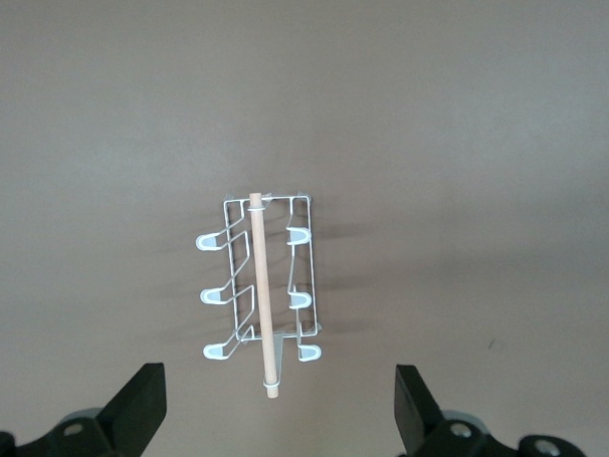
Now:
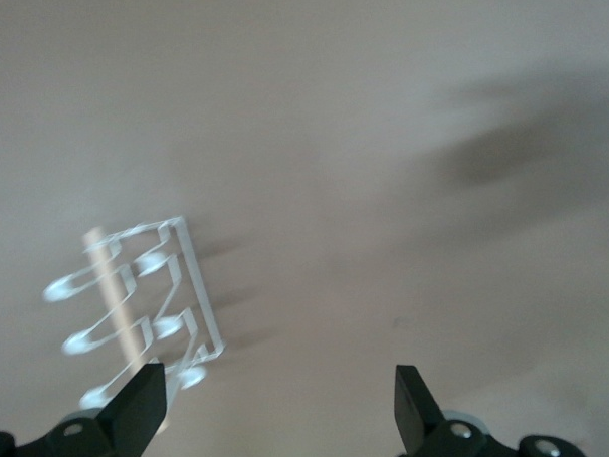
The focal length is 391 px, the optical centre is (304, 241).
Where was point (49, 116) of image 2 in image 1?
[208, 71]
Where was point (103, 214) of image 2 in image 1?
[236, 176]
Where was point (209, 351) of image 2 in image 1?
[304, 328]
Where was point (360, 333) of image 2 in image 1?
[455, 346]
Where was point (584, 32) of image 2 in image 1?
out of view
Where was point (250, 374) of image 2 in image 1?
[339, 360]
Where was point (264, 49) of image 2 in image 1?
[429, 41]
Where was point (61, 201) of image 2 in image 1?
[201, 156]
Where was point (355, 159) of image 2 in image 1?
[493, 169]
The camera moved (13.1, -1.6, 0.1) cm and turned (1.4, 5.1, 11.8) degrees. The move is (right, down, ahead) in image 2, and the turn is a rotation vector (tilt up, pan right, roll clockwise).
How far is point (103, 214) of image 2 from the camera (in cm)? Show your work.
Match in image 1: (236, 176)
Lens distortion: small
Corrected for the turn = (236, 176) rotated by (-1.4, -5.1, -11.8) degrees = (189, 204)
Parallax in x = 189 - 103 = 86 px
Pixels from centre = 189 - 304 = -115 px
Depth = (focal length * move right - pixels from centre * move ahead) / parallax = (391 * 13.1 - (-115) * 0.1) / 86 = (5122.1 - (-11.5)) / 86 = 5133.6 / 86 = 59.7 cm
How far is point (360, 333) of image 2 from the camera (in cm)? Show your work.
Match in image 1: (455, 346)
Lens distortion: small
Corrected for the turn = (455, 346) rotated by (-1.4, -5.1, -11.8) degrees = (436, 324)
Parallax in x = 436 - 360 = 76 px
Pixels from centre = 436 - 304 = 132 px
Depth = (focal length * move right - pixels from centre * move ahead) / parallax = (391 * 13.1 - 132 * 0.1) / 76 = (5122.1 - 13.2) / 76 = 5108.9 / 76 = 67.2 cm
